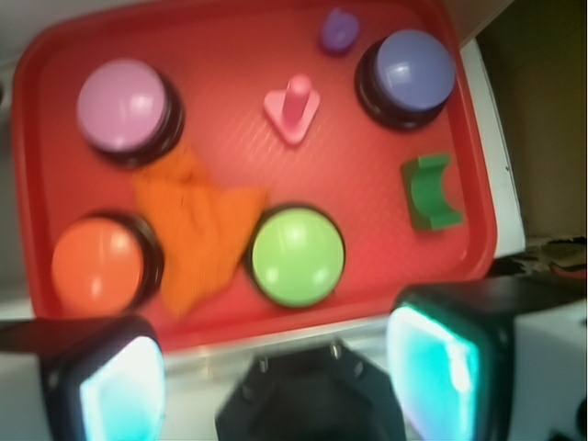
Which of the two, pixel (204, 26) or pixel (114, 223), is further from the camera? Pixel (204, 26)
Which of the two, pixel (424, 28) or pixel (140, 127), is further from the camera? Pixel (424, 28)
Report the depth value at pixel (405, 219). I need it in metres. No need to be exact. About 0.27 meters
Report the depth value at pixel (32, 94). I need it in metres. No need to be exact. About 0.25 meters
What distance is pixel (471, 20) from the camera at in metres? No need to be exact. About 0.24 meters
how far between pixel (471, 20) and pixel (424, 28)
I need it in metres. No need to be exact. About 0.05 meters
